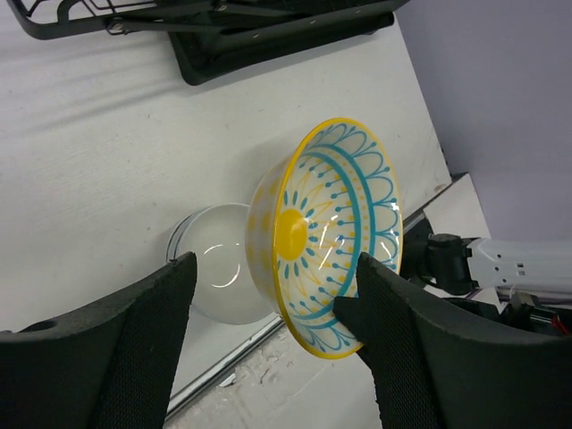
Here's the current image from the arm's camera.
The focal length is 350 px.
The surface at <105, 404>: more than 5.5 cm from the lens or not?
(A) No
(B) Yes
Answer: B
Say the depth of the surface at <402, 110>.
(A) 42 cm
(B) 25 cm
(C) 68 cm
Answer: C
Now find how far the surface at <402, 110> is from the surface at <284, 140>.
(A) 30 cm
(B) 131 cm
(C) 62 cm
(D) 14 cm
Answer: A
What's the depth to the surface at <322, 93>?
(A) 31 cm
(B) 57 cm
Answer: B
Distance from the surface at <84, 251> to the surface at <186, 233>?
(A) 13 cm
(B) 6 cm
Answer: A
Depth estimate for the surface at <95, 265>, please.
(A) 57 cm
(B) 37 cm
Answer: B
What's the camera depth reading for the surface at <284, 140>?
(A) 52 cm
(B) 188 cm
(C) 27 cm
(D) 99 cm
Answer: A
Let me check the distance from the surface at <322, 93> to the surface at <105, 404>.
(A) 56 cm
(B) 27 cm
(C) 114 cm
Answer: A
